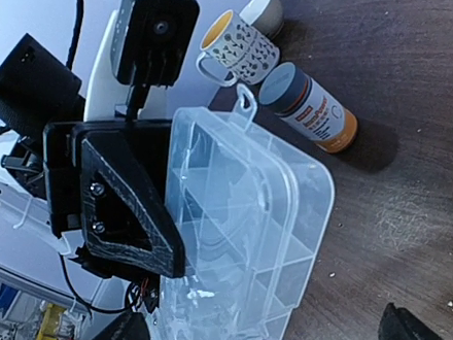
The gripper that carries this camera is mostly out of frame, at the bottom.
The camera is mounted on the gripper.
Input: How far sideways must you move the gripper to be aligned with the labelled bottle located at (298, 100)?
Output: About 3.5 centimetres to the right.
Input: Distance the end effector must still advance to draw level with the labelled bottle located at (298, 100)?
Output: Looks like 25.8 centimetres.
